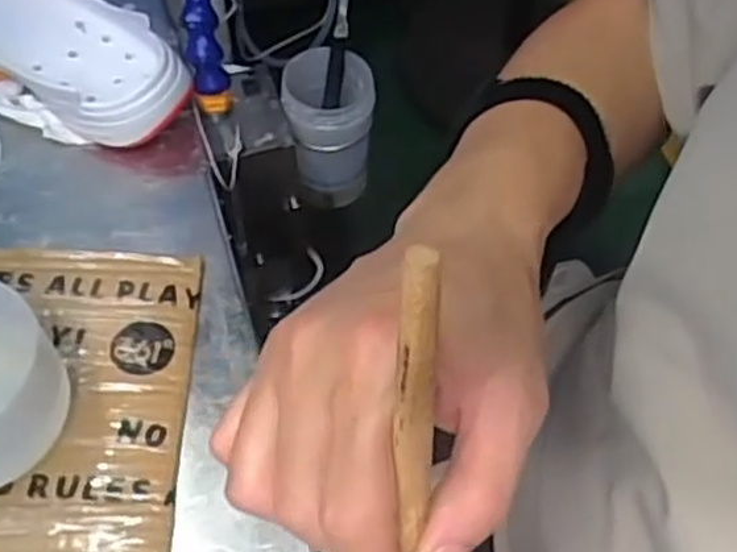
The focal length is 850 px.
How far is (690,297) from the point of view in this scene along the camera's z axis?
1.086ft

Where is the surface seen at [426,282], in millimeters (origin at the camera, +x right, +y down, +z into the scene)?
(14, 1, 199)

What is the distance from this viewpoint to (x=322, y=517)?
235 millimetres

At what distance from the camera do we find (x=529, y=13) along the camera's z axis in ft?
5.508

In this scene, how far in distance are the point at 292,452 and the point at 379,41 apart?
57.38 inches

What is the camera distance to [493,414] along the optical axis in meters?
0.251

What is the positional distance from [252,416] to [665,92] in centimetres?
25.5

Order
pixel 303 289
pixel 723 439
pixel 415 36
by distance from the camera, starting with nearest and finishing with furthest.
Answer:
pixel 723 439
pixel 303 289
pixel 415 36

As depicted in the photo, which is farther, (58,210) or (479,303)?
(58,210)

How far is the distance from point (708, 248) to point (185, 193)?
34.8 cm

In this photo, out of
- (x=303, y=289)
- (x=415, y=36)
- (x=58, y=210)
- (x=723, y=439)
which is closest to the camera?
(x=723, y=439)

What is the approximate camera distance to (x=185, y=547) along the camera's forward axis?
43.9cm

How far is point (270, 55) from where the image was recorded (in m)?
0.786

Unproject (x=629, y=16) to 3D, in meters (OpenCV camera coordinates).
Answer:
(0.126, -0.125, 0.398)

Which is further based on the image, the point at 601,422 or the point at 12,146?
the point at 12,146

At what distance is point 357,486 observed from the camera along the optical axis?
23.1 centimetres

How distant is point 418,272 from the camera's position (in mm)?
198

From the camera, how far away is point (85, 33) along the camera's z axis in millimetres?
583

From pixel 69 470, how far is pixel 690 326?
0.313 m

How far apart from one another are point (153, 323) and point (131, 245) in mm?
65

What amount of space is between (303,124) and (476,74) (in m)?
1.119

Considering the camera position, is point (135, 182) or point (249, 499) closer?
point (249, 499)

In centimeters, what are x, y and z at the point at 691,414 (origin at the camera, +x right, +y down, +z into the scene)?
(12.6, 5.4, 32.8)
